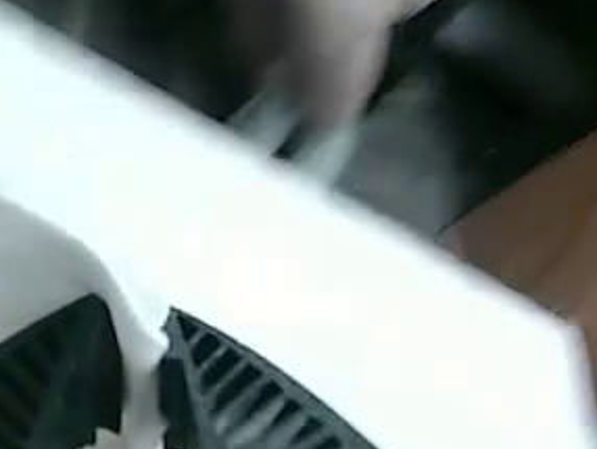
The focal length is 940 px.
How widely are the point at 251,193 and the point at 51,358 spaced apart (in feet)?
1.248

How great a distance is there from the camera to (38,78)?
0.438m

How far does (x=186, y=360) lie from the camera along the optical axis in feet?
0.391

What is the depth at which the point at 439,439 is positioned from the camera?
0.480m

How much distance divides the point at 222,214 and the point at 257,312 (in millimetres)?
55

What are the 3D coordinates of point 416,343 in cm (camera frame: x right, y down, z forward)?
(6.2, 6.3, 51.3)

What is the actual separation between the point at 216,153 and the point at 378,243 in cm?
11.2

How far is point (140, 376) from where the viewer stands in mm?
132

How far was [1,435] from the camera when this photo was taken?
10.1 centimetres

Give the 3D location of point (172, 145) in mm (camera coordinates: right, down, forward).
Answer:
(-64, -40, 475)

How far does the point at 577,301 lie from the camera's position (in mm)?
1539

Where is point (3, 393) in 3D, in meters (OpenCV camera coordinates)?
(-0.034, 0.020, 0.107)

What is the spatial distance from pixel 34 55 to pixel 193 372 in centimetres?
36.2

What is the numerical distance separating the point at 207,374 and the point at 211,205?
35.4 cm

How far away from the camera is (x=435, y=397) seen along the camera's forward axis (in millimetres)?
497

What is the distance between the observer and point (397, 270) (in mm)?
541

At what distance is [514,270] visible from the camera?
1665mm

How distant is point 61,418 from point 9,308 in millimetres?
38
